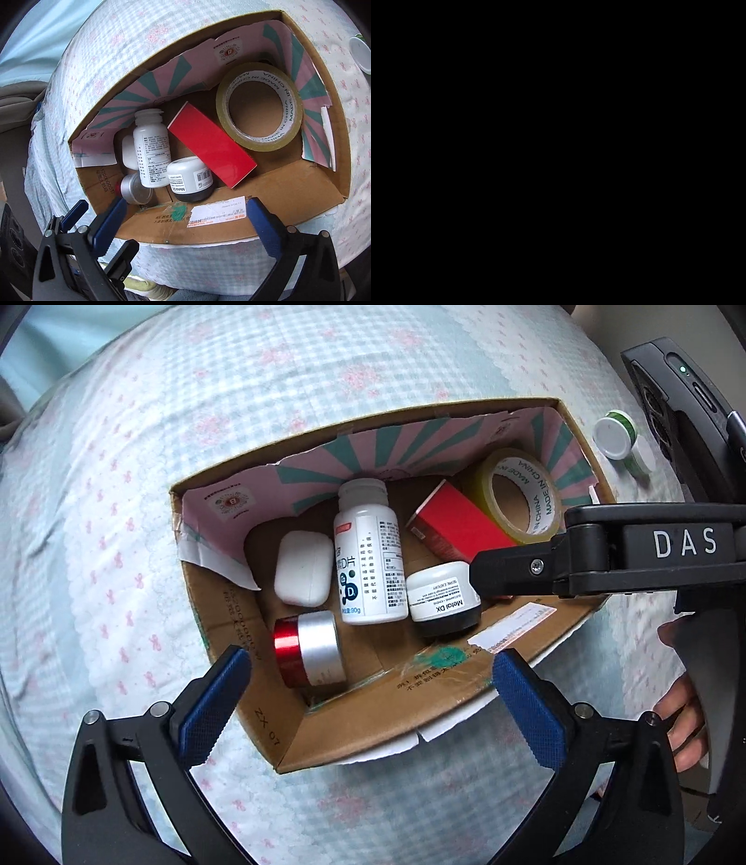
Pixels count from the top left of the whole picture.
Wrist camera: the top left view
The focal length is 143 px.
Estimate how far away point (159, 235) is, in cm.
14.4
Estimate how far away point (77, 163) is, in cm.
17.3
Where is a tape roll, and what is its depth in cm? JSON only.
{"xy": [260, 107], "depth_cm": 14.4}
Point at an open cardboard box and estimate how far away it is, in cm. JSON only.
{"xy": [290, 183], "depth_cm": 11.5}
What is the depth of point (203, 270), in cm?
24.2
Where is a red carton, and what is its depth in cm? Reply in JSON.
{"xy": [211, 146], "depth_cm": 14.5}
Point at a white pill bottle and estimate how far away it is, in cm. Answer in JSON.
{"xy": [152, 150], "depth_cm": 17.0}
